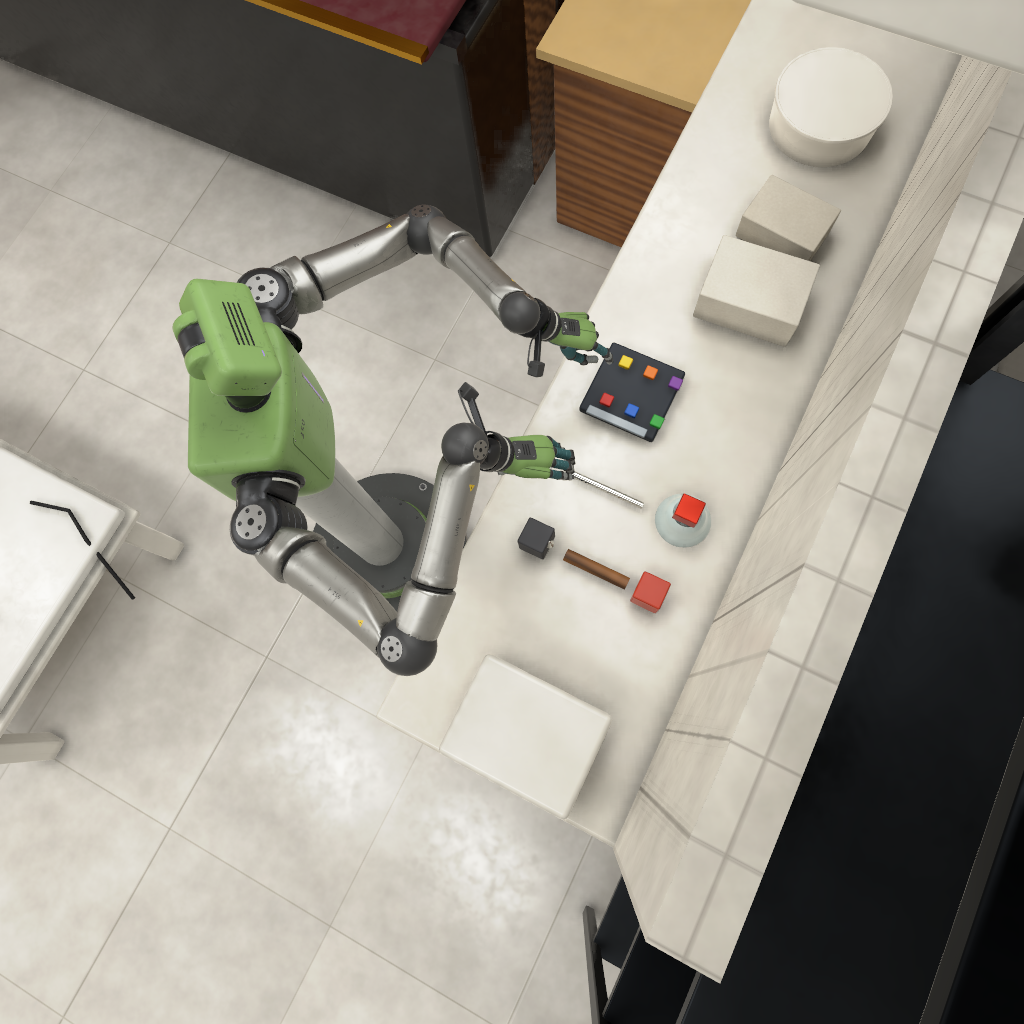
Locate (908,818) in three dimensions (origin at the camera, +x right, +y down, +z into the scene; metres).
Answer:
(0.543, 0.420, 1.038)

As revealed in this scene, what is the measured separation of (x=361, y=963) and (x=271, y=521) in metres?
1.669

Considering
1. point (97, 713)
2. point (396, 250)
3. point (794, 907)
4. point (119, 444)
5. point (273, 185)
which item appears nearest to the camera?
point (794, 907)

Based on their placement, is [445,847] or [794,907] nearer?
[794,907]

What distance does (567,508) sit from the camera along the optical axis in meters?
1.651

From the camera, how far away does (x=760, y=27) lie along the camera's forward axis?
194.4cm

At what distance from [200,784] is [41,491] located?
1038 millimetres

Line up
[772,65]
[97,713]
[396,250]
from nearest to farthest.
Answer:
[396,250], [772,65], [97,713]

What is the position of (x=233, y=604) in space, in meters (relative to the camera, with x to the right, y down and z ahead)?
(-0.953, 0.316, 2.594)

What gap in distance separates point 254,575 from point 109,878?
1036mm

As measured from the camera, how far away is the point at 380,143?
8.210ft

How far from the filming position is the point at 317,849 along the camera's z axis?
237.3 centimetres

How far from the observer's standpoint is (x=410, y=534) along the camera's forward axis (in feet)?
8.104

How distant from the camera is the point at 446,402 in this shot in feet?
8.969

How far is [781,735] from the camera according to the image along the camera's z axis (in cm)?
90.9

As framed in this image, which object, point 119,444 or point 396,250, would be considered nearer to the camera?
point 396,250

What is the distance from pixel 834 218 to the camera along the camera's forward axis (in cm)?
169.9

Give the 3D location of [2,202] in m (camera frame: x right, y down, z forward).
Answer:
(-2.080, -1.263, 3.096)

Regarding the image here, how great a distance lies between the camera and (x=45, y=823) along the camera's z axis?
2449 mm

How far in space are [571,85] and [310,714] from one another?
2104 mm

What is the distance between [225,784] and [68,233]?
7.368 feet

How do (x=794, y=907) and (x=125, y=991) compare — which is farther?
(x=125, y=991)

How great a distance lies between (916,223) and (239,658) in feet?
7.416
